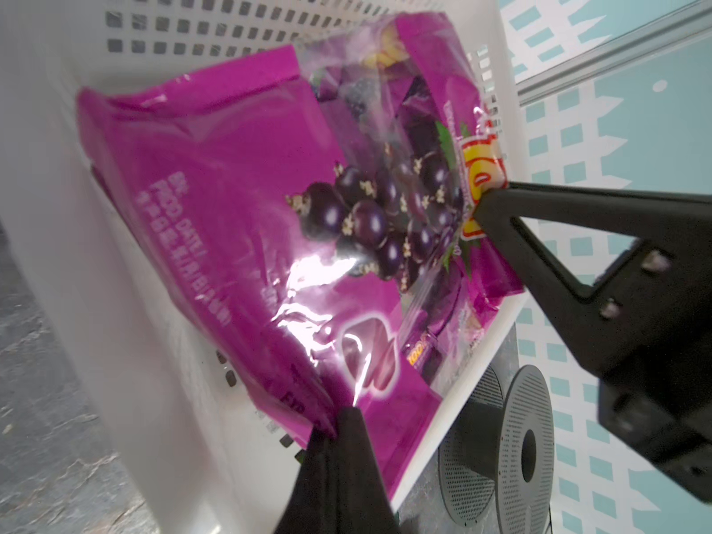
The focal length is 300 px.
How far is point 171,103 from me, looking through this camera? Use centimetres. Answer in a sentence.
The camera sees point 171,103 at a depth of 7.5 centimetres.
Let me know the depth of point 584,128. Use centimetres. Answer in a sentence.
Point 584,128 lies at roughly 53.2 centimetres from the camera.
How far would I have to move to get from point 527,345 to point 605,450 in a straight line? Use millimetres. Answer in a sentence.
Point 527,345 and point 605,450 are 188 millimetres apart.
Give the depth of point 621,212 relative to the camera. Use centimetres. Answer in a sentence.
Measured from the camera, point 621,212 is 11.2 centimetres away.
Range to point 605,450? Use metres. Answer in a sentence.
Point 605,450 has a depth from the camera of 0.555 metres.
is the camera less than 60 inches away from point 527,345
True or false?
true
